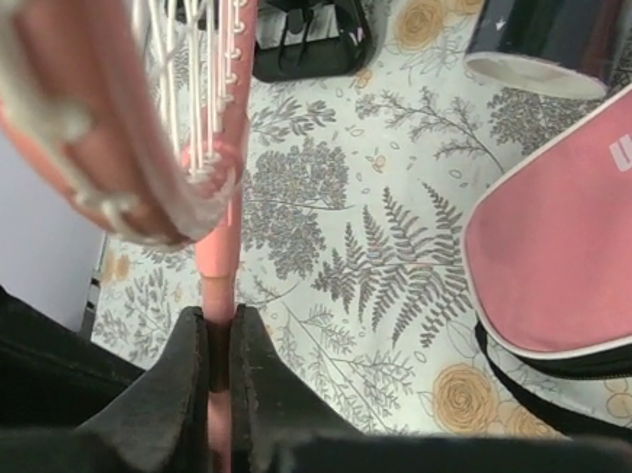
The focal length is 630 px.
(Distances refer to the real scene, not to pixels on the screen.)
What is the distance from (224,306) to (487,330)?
216 millimetres

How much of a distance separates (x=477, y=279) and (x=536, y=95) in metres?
0.11

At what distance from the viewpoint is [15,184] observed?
2.327 feet

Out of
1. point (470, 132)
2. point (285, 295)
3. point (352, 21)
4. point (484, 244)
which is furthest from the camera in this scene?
point (285, 295)

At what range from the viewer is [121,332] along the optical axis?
2.108ft

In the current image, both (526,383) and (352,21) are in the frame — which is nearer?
(526,383)

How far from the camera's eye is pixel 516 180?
330 millimetres

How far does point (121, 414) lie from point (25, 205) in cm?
71.9

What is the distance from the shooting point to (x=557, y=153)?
318mm

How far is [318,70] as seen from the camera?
45.6 centimetres

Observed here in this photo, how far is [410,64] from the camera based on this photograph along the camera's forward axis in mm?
419

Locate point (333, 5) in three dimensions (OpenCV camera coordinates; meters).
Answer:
(0.011, -0.163, 0.449)

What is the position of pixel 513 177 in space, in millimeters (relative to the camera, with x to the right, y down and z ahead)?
(97, -29, 332)

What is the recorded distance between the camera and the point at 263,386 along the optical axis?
3.73 inches

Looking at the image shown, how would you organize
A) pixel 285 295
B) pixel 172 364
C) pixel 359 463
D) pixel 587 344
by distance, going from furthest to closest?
1. pixel 285 295
2. pixel 587 344
3. pixel 172 364
4. pixel 359 463

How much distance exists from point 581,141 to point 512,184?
0.04 metres

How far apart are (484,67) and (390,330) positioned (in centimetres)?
16.2

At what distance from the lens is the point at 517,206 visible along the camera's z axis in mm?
324

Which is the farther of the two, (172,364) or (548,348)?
(548,348)

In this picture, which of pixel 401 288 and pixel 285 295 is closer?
pixel 401 288

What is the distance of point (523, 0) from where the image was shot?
0.29 m

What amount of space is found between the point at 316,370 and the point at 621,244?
21.9 cm

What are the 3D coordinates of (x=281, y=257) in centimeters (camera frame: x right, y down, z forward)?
(-2.8, 1.6, 48.0)
